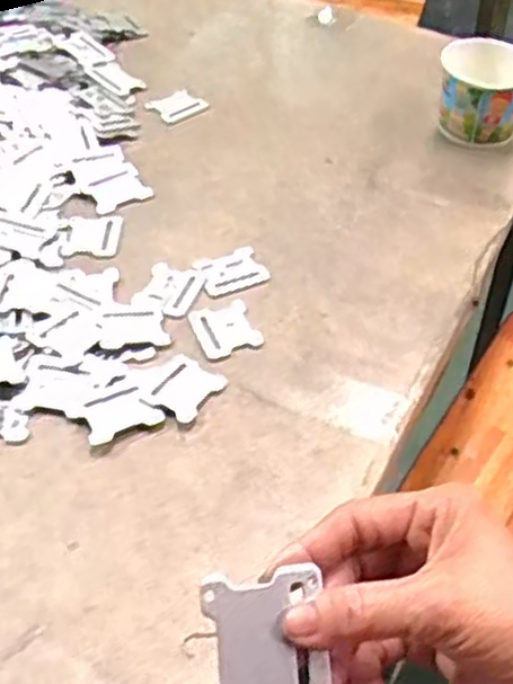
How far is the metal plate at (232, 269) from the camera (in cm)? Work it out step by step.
Opposite edges: (203, 291), (267, 269)
Real size ≈ 5.6 cm
Size in the image = √((267 − 203)² + (291 − 269)²) = 68 px
Focal length ≈ 810 px
Depth = focal length × real size ÷ size in the image = 810 × 5.6 ÷ 68 = 66.7 cm
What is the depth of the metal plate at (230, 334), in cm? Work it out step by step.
Opposite edges: (202, 351), (261, 332)
Real size ≈ 4.7 cm
Size in the image = √((261 − 202)² + (351 − 332)²) = 62 px
Depth = focal length × real size ÷ size in the image = 810 × 4.7 ÷ 62 = 61.4 cm
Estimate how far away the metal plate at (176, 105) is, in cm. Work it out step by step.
Opposite edges: (144, 107), (209, 103)
Real size ≈ 6.6 cm
Size in the image = √((209 − 144)² + (107 − 103)²) = 65 px
Depth = focal length × real size ÷ size in the image = 810 × 6.6 ÷ 65 = 82.2 cm
